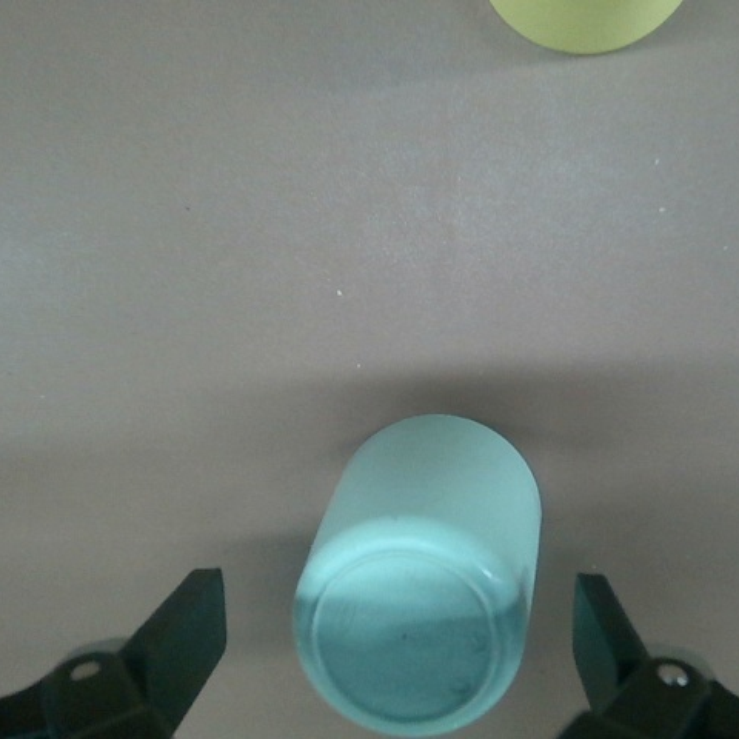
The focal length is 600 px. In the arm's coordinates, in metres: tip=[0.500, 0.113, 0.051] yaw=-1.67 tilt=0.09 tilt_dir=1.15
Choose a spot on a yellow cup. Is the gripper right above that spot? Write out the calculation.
Yellow cup: pixel (575, 26)
Going straight down, the gripper lands at: (404, 588)
Error right in the picture ≈ 0.051 m
Error up in the picture ≈ 0.164 m
Picture right, in the arm's axes = (cos(yaw), sin(yaw)) = (cos(-1.67), sin(-1.67)) = (-0.099, -0.995)
Picture up, in the arm's axes = (-sin(yaw), cos(yaw)) = (0.995, -0.099)
Move = error right · picture right + error up · picture up = 0.051 · (-0.099, -0.995) + 0.164 · (0.995, -0.099) = (0.158, -0.067) m
New position = tip + move = (0.500, 0.113) + (0.158, -0.067) = (0.658, 0.046) m
Length of the move = √(0.158² + (-0.067)²) = 0.172 m
Lined up (within 0.02 m)? 0.172 ≥ 0.02, so no
